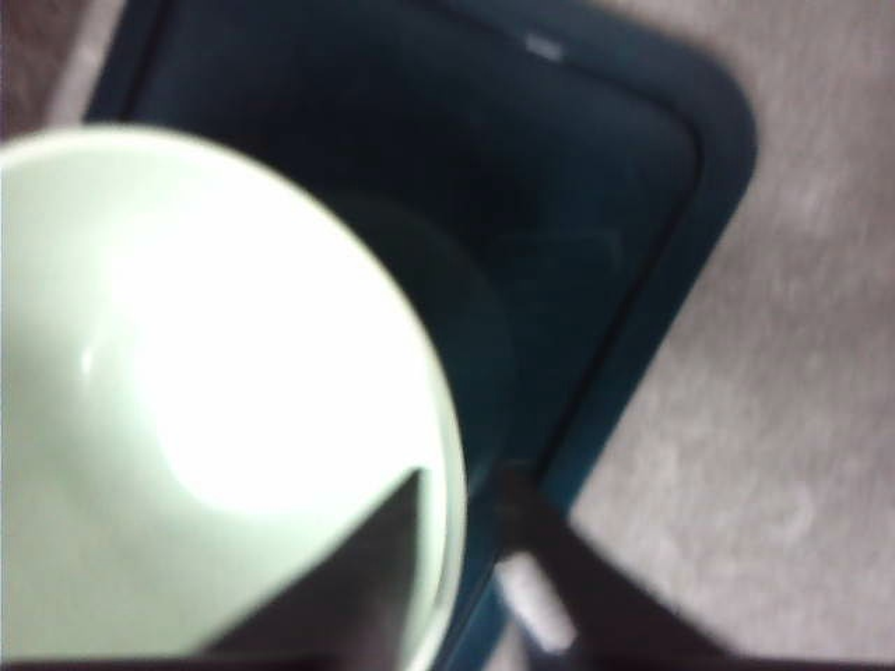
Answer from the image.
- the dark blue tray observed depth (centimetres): 15.4
